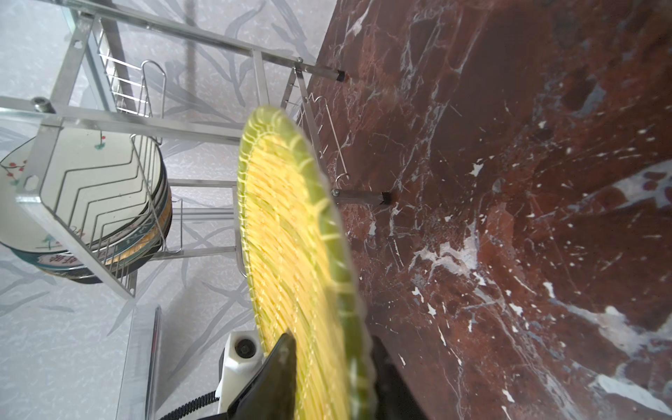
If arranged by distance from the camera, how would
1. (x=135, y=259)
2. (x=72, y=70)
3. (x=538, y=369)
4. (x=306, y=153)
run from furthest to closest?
(x=135, y=259) → (x=72, y=70) → (x=538, y=369) → (x=306, y=153)

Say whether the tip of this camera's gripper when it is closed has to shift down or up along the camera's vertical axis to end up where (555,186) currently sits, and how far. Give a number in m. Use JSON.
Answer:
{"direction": "up", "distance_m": 0.067}

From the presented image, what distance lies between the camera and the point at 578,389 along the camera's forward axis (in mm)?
155

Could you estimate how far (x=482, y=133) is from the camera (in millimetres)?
207

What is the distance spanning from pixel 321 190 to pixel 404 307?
26.7 cm

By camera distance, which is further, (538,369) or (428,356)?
(428,356)

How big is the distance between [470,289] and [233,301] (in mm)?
766

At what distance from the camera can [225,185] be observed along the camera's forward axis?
568mm

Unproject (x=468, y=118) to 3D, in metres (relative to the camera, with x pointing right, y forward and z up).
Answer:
(0.130, 0.217, 0.081)

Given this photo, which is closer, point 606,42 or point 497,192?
point 606,42

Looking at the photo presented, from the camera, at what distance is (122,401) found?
1.757ft

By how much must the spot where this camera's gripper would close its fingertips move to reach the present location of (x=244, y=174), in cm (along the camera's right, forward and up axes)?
(-5.8, 7.4, 7.5)

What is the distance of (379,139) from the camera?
327 millimetres

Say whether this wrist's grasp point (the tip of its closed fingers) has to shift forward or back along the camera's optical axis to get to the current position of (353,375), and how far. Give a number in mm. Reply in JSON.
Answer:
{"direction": "back", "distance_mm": 37}

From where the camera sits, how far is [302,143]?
0.255 feet

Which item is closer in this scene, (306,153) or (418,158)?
(306,153)

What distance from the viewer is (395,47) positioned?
0.299m

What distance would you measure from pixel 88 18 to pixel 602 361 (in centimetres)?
53.1

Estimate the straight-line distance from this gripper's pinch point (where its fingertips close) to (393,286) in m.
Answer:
0.231

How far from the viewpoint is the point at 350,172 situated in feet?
1.276

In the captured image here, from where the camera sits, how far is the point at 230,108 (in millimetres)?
587

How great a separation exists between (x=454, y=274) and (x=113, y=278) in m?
0.407

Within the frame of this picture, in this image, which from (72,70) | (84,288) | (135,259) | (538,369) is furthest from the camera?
(84,288)

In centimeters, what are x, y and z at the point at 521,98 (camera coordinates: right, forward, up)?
(14.9, 18.1, 8.1)

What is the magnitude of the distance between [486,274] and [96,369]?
886 mm

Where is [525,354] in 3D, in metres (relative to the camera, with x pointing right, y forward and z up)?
(0.151, 0.180, -0.102)

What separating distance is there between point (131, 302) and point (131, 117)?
27.74 inches
